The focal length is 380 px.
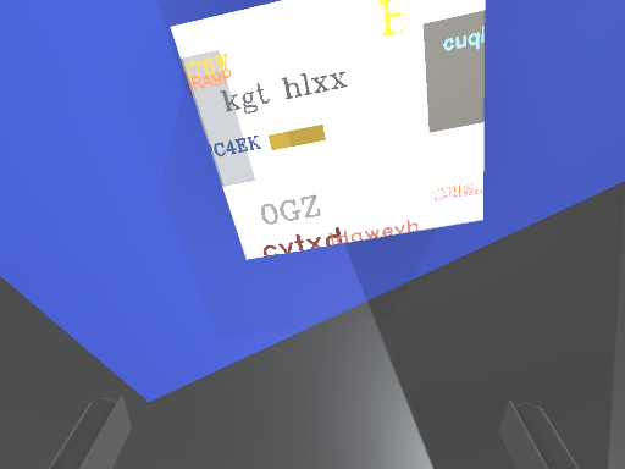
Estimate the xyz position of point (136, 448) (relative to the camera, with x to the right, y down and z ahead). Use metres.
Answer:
(-0.089, 0.109, 0.195)

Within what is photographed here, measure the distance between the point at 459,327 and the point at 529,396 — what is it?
0.055 m

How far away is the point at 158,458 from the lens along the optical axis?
199mm

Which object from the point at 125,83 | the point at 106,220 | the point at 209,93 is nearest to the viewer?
the point at 209,93

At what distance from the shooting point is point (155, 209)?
132 millimetres

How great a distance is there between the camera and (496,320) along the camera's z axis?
153mm

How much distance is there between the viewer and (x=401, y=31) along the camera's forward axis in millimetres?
85

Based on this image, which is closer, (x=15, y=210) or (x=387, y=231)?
(x=387, y=231)

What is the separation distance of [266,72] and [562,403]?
0.624ft

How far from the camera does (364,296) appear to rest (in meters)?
0.148

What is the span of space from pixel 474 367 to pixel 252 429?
0.108 meters

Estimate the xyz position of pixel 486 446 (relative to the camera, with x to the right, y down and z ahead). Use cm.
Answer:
(8.6, 10.5, 19.1)

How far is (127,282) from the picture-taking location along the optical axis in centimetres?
14.6

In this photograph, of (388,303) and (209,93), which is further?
(388,303)

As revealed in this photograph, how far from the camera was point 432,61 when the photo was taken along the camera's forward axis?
0.088 metres

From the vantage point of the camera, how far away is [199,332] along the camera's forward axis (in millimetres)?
157

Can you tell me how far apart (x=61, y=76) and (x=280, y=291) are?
97mm

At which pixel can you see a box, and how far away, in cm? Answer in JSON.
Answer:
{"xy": [342, 116], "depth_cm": 9.4}
